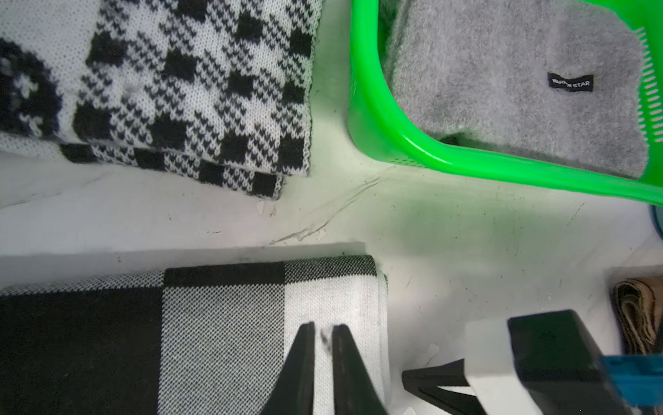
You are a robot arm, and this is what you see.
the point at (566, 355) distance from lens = 0.101 metres
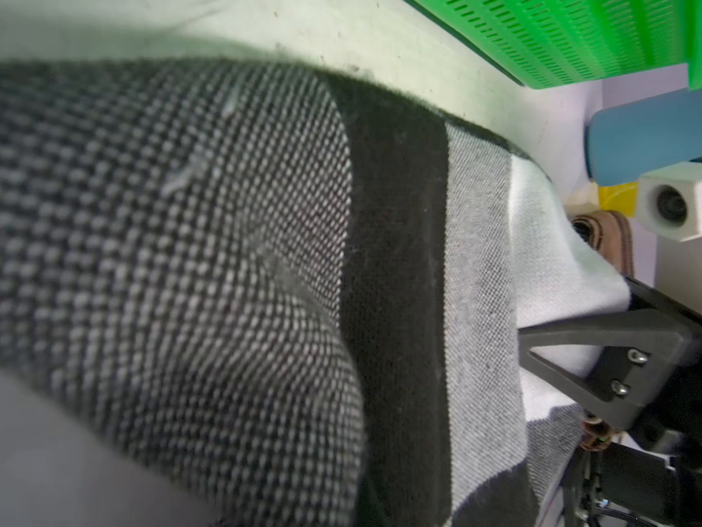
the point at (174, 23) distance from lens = 0.074 metres
